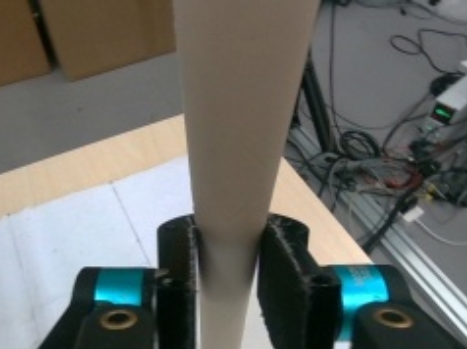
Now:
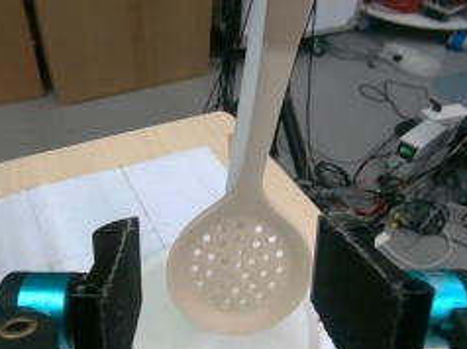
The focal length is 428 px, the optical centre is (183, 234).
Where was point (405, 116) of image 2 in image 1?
[442, 70]
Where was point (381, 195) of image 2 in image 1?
[414, 163]
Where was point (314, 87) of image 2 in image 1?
[339, 42]
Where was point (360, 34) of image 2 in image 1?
out of view
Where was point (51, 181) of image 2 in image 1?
[37, 201]
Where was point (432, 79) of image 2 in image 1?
out of view
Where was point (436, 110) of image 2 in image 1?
out of view
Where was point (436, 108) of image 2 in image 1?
out of view
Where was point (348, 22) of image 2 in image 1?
out of view
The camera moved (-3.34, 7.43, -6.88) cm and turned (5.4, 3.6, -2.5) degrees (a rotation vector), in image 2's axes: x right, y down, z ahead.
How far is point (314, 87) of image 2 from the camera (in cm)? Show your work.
In image 1: (339, 42)
Lens distortion: small
With the camera's turn undone = (339, 42) rotated by (-5.4, -3.6, 2.5) degrees = (311, 98)
Shift in y = 98 - 87 = 11 px
Pixels from centre = 98 - 234 = -136 px
Depth = (focal length × move down - pixels from centre × move ahead) / shift = (428 × 7.43 - (-136) × (-6.88)) / 11 = (3180.04 - 935.68) / 11 = 2244.36 / 11 = 204.0 cm
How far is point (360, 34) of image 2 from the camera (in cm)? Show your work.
In image 1: out of view, so can't triangulate
Depth ≈ 244.1 cm
